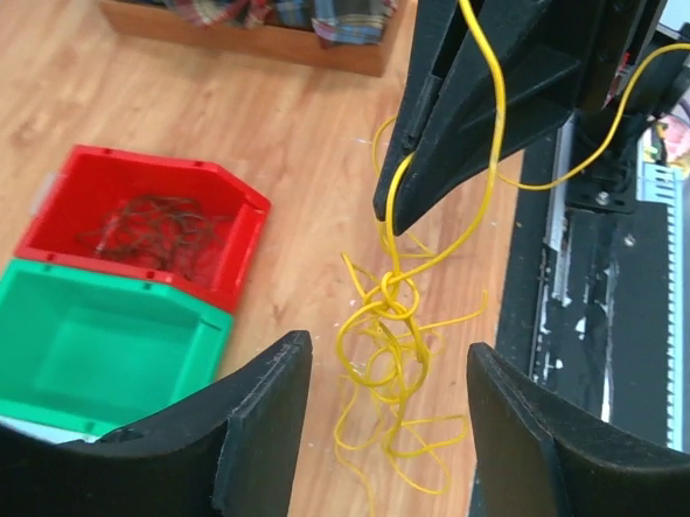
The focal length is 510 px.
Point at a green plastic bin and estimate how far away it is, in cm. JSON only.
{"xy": [93, 347], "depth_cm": 46.3}
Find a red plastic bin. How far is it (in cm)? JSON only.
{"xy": [100, 232], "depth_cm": 49.2}
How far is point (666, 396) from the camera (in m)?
0.438
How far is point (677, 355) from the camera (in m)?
0.453
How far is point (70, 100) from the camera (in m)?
0.584
